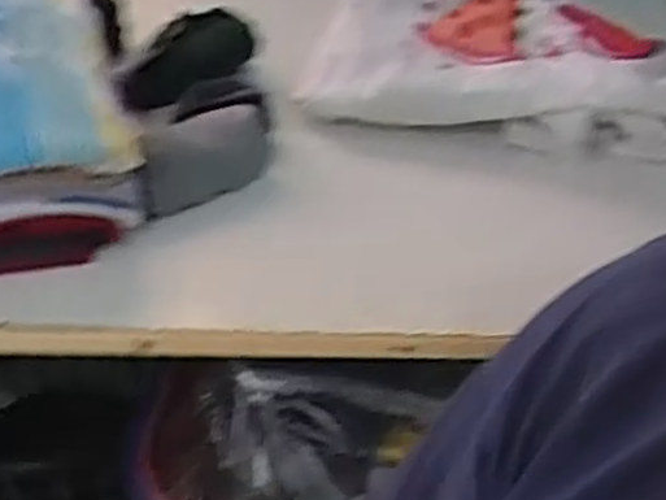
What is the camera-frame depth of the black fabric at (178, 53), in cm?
74.1
